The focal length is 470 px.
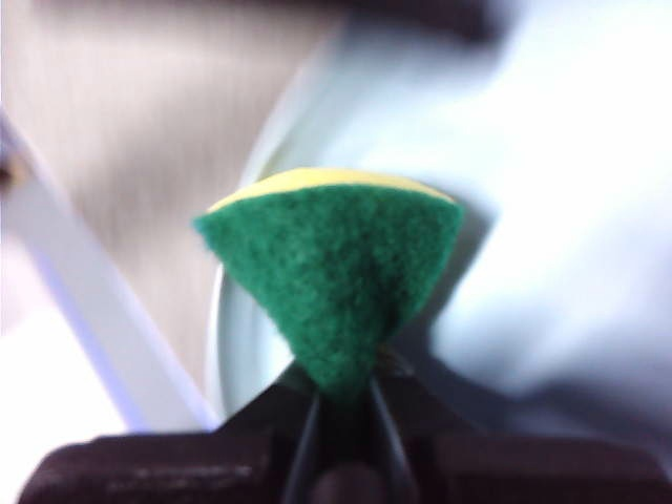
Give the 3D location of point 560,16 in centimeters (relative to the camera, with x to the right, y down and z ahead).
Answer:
(5.2, -5.6, 11.4)

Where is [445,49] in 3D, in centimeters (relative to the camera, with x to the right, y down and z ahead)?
(2.7, -5.4, 12.8)

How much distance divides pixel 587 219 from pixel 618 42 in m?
0.04

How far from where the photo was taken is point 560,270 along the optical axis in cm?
12.0

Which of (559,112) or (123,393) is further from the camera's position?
(123,393)

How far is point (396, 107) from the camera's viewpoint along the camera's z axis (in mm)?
139

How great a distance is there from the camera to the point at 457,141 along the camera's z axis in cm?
13.1

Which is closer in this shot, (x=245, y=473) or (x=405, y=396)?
(x=245, y=473)

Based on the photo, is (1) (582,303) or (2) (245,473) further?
(1) (582,303)

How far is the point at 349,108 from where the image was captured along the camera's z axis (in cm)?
14.6

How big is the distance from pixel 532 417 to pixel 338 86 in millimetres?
111

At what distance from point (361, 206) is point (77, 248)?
233 millimetres

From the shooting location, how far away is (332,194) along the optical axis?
92 millimetres

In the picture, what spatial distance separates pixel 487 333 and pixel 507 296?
0.039 feet

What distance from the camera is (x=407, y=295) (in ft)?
0.33

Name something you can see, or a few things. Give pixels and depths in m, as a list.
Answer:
- cloth (336, 285): 0.092 m

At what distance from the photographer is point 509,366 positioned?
13.0 centimetres

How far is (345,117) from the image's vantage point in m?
0.15
